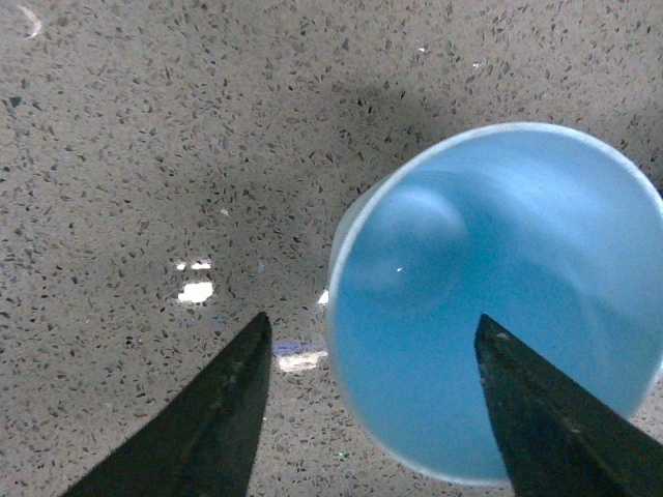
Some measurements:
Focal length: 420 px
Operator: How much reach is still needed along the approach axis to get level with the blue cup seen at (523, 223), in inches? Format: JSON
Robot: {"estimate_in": 1.7}
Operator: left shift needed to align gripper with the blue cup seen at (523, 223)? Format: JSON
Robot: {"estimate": false}
